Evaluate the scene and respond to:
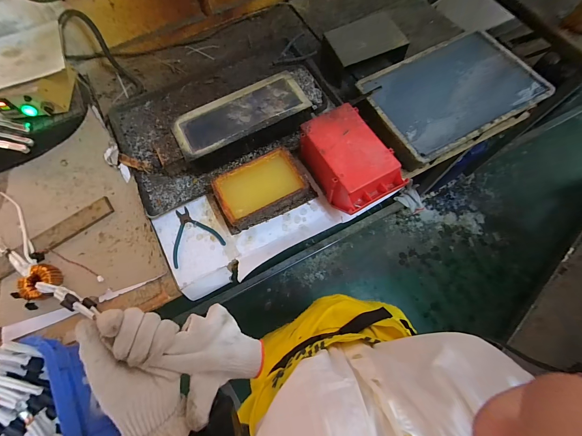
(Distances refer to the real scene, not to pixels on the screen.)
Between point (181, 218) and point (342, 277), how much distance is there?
102.2 centimetres

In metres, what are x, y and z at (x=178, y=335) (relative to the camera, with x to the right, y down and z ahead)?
(-0.130, 0.136, 0.306)

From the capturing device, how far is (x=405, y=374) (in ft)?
0.846

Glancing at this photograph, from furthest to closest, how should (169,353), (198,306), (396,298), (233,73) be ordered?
(396,298), (198,306), (233,73), (169,353)

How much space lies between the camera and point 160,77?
0.863m

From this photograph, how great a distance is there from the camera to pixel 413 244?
1534 mm

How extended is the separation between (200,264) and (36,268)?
384mm

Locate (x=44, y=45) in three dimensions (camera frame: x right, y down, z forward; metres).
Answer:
(-0.665, -0.466, 0.709)

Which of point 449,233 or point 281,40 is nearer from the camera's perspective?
point 281,40

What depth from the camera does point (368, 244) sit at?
1515 mm

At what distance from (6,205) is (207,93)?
25.20 inches

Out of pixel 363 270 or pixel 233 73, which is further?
pixel 363 270

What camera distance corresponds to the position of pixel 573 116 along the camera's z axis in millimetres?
1642

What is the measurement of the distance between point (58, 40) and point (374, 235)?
1499mm

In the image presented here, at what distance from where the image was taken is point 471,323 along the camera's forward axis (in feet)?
4.435

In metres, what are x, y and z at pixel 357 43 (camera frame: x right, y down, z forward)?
(0.191, -0.501, 0.757)

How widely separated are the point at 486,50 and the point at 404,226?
97.4 centimetres

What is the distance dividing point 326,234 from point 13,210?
1.214 meters

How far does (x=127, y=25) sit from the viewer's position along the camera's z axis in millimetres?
847

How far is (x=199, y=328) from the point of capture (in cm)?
32.6

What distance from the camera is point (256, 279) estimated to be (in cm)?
126.9

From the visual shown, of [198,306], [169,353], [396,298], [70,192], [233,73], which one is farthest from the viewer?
[396,298]
